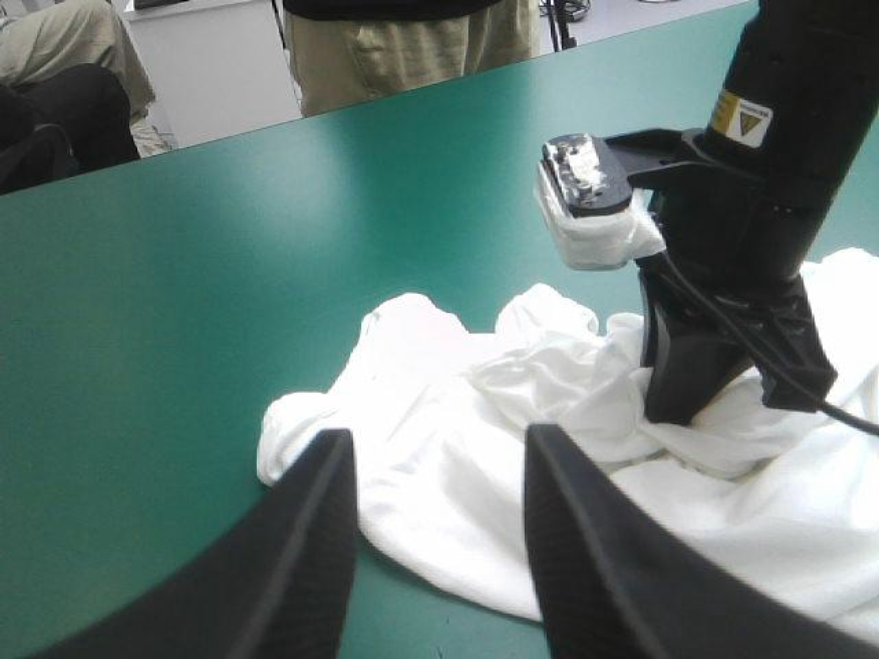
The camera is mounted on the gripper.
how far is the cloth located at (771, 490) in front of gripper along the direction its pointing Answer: 0.162 m ahead.
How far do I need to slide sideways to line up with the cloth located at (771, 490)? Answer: Around 0.156 m right.
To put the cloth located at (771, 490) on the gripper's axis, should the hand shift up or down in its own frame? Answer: It's down in the gripper's frame.
